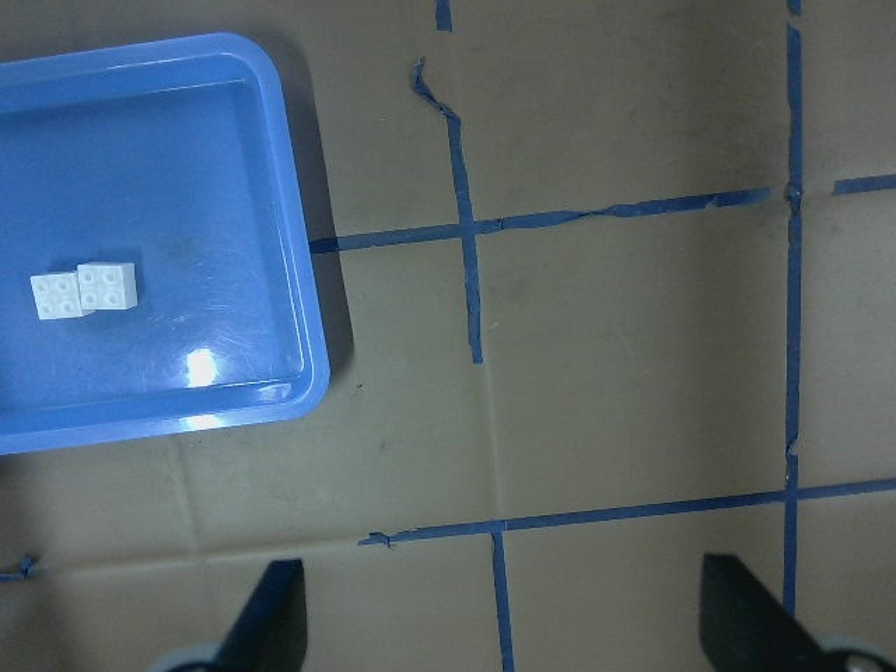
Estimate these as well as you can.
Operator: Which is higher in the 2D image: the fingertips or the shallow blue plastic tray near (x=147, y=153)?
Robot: the shallow blue plastic tray near (x=147, y=153)
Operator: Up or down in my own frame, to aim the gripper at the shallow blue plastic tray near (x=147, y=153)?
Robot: up
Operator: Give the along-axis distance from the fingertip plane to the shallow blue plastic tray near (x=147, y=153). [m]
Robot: 0.315 meters
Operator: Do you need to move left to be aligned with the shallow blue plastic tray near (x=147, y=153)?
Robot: yes
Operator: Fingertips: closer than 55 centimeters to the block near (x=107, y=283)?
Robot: yes
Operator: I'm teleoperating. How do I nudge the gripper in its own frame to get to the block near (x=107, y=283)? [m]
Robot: 0.258 meters left / 0.067 meters up / 0.308 meters forward
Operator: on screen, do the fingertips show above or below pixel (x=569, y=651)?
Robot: above
